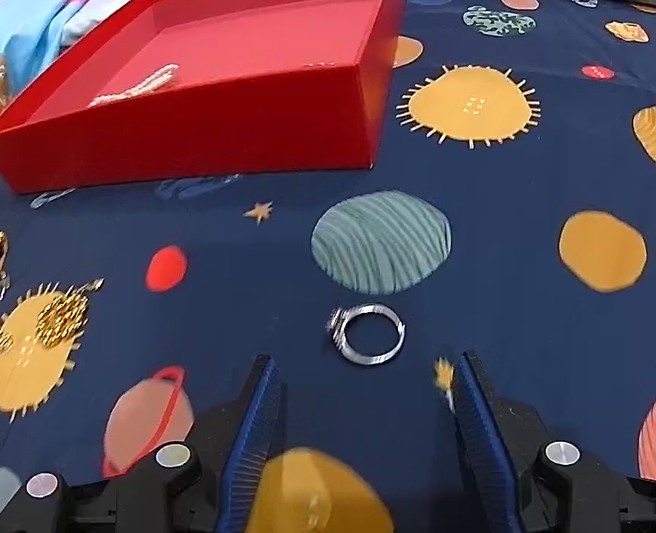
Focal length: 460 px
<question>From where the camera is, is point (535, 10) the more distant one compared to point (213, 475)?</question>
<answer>yes</answer>
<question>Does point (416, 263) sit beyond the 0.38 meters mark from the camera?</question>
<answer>no</answer>
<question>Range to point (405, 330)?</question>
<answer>about 0.141 meters</answer>
